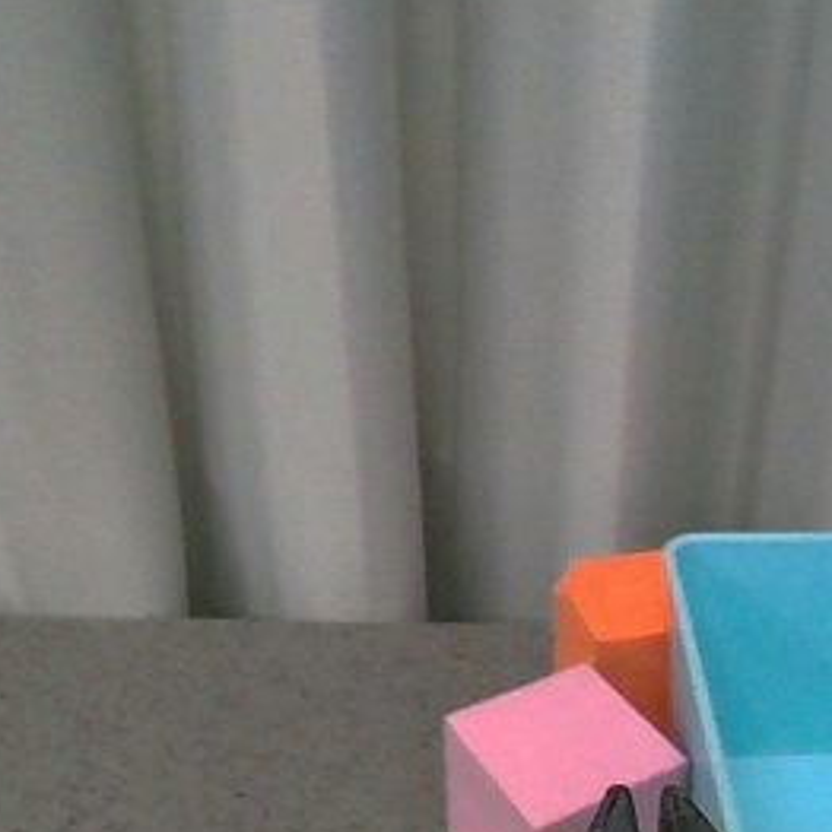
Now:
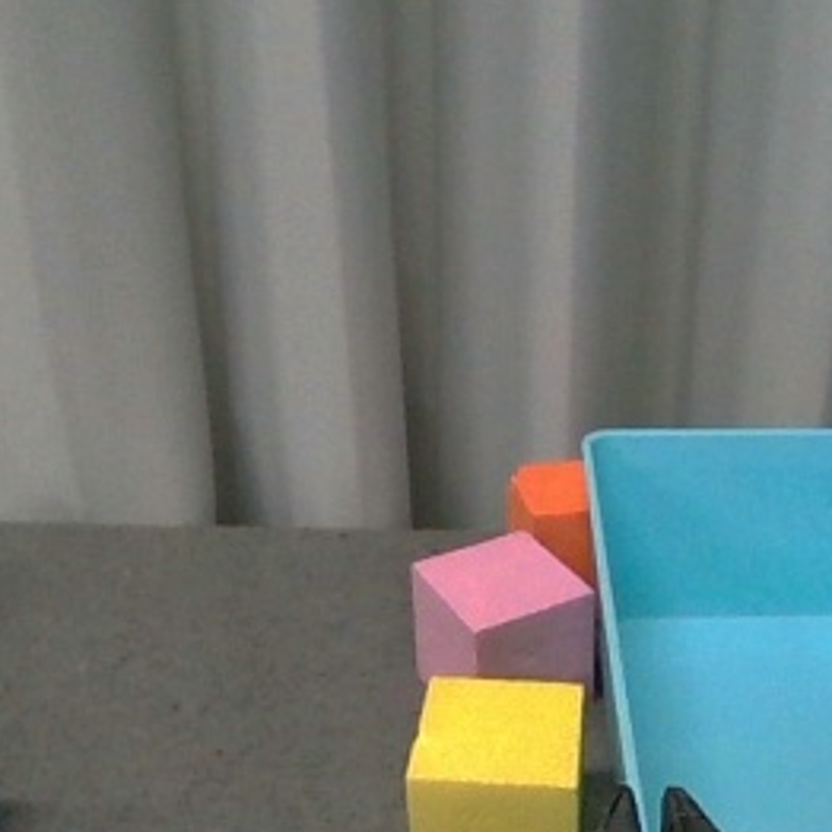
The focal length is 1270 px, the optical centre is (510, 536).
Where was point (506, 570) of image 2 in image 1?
[568, 728]
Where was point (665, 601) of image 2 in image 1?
[763, 734]
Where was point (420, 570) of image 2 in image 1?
[455, 724]
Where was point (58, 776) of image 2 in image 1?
out of view
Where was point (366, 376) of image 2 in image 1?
[376, 442]
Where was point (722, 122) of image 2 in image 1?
[825, 126]
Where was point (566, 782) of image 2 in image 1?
out of view
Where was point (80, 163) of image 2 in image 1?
[8, 178]
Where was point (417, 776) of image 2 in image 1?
out of view
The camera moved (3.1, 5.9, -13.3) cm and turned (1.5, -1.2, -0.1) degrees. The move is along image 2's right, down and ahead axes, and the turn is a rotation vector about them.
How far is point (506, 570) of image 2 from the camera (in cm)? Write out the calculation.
Same point in image 1: (568, 728)
Lens distortion: small
With the camera's turn undone = (568, 728) rotated by (-1.5, 1.2, 0.1) degrees = (595, 763)
Parallax in y = 763 - 570 = 193 px
Pixels from centre = 763 - 536 = 227 px
Depth = (focal length * move down - pixels from centre * move ahead) / parallax = (1270 * 5.9 - 227 * (-13.3)) / 193 = (7493 - (-3019.1)) / 193 = 10512.1 / 193 = 54.5 cm
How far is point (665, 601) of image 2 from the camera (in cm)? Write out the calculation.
Same point in image 1: (763, 734)
Lens distortion: small
With the camera's turn undone = (763, 734) rotated by (-1.5, 1.2, 0.1) degrees = (792, 770)
Parallax in y = 770 - 601 = 169 px
Pixels from centre = 770 - 536 = 234 px
Depth = (focal length * move down - pixels from centre * move ahead) / parallax = (1270 * 5.9 - 234 * (-13.3)) / 169 = (7493 - (-3112.2)) / 169 = 10605.2 / 169 = 62.8 cm
